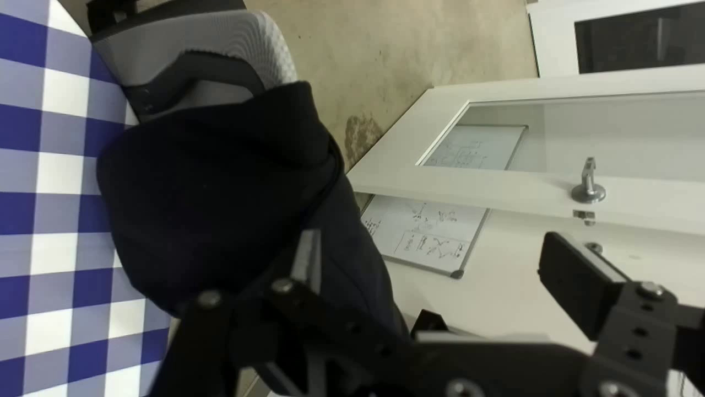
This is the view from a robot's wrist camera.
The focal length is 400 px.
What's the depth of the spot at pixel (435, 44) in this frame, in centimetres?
In this image, the depth of the spot at pixel (435, 44) is roughly 199.7 cm.
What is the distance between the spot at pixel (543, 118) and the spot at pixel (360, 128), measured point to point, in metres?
Measured in 3D, the distance from the spot at pixel (543, 118) to the spot at pixel (360, 128) is 0.743 m.
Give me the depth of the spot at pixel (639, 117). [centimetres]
In this image, the depth of the spot at pixel (639, 117) is roughly 142.5 cm.
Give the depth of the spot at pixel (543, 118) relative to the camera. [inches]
The range from the camera to the spot at pixel (543, 118) is 64.4 in.
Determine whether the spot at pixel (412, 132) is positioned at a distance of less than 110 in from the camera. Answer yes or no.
yes
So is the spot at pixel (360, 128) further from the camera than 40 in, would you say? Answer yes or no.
yes
